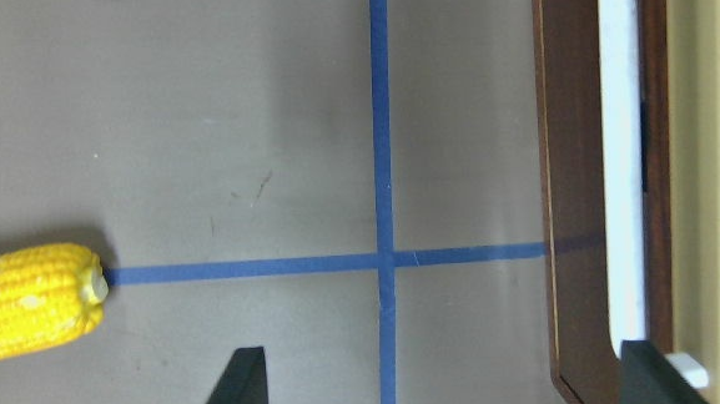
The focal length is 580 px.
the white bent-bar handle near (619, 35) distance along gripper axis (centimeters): 4.6
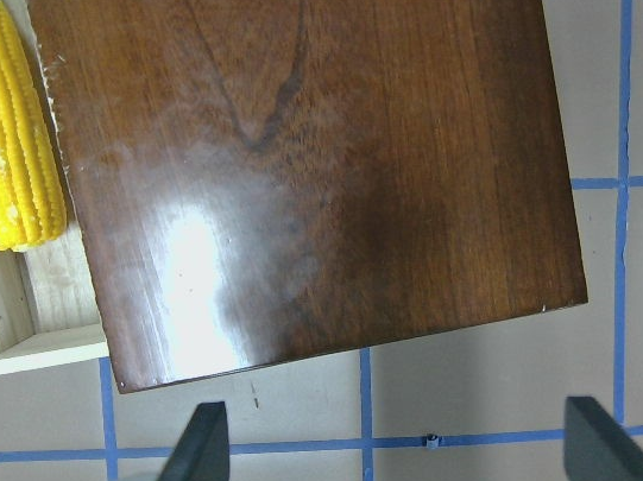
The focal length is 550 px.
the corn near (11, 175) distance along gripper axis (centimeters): 17.3
